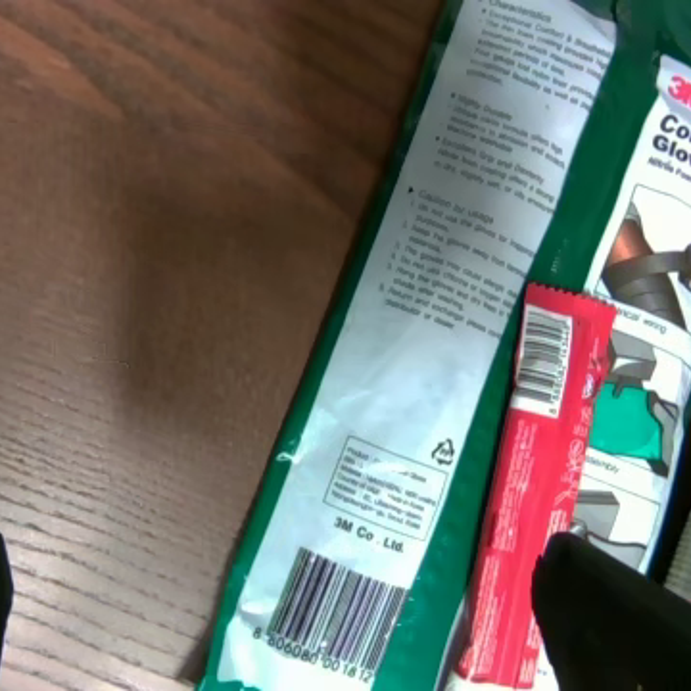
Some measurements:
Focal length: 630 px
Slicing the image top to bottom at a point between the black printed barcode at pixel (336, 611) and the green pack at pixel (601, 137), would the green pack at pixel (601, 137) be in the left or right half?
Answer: Right
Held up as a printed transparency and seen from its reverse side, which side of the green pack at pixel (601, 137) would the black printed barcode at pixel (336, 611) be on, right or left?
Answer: Right
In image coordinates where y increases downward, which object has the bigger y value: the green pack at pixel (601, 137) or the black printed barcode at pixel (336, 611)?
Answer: The black printed barcode
